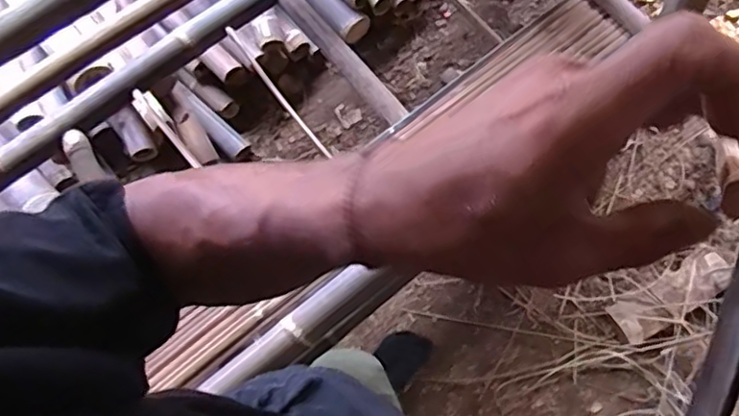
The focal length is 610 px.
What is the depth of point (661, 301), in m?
1.337
